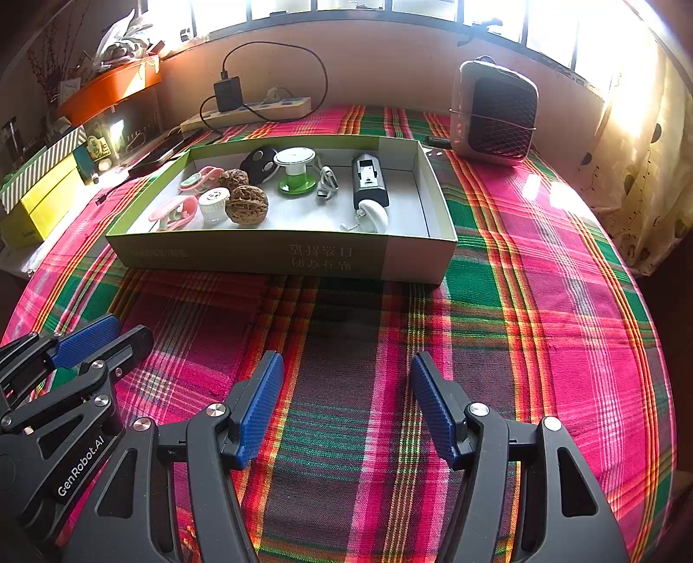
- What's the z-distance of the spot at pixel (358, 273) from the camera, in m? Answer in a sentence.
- Along the camera's viewing axis, the spot at pixel (358, 273) is 0.149 m out.
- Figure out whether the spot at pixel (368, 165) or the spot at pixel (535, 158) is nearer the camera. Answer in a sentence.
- In this photo, of the spot at pixel (535, 158) and the spot at pixel (368, 165), the one closer to the camera is the spot at pixel (368, 165).
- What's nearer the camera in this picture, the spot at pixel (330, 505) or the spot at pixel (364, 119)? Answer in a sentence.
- Of the spot at pixel (330, 505) and the spot at pixel (364, 119), the camera is closer to the spot at pixel (330, 505).
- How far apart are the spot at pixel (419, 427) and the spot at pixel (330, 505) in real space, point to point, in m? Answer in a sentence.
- A straight line from the spot at pixel (419, 427) to the spot at pixel (330, 505) would be 0.052 m long.
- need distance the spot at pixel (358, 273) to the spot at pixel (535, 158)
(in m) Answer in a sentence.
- The straight-line distance between the spot at pixel (358, 273) and the spot at pixel (535, 158) is 0.432 m.
